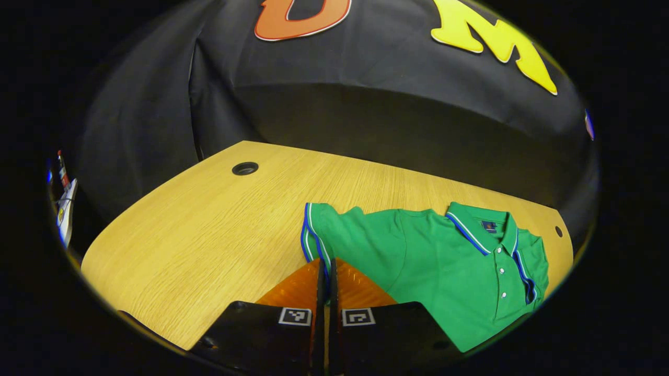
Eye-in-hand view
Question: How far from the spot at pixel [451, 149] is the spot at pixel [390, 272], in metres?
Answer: approx. 0.275 metres

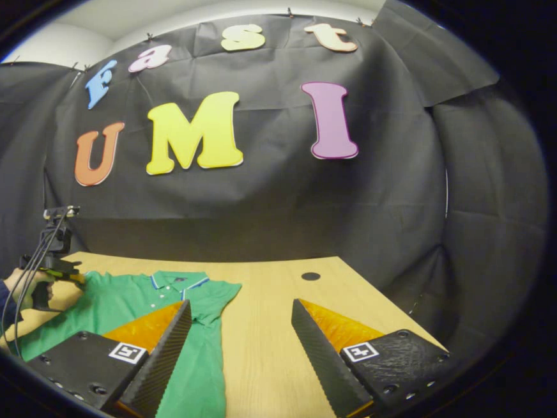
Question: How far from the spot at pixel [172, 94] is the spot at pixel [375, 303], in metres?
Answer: approx. 1.001 metres

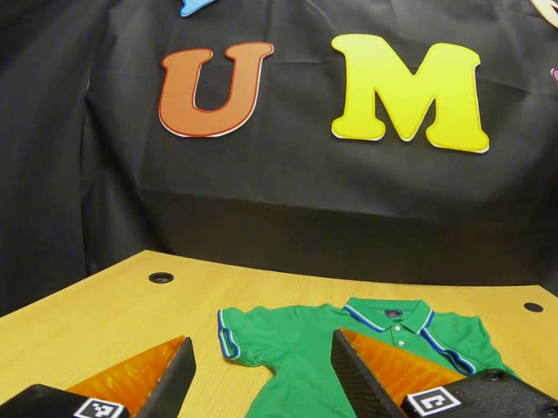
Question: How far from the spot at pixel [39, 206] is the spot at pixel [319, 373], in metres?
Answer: approx. 0.767 metres

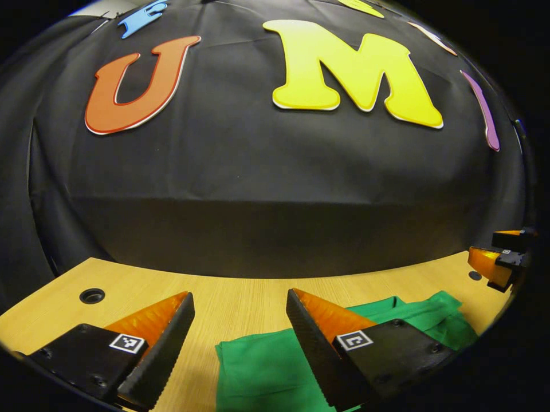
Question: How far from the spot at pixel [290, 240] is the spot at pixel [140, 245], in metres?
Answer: approx. 0.269 metres

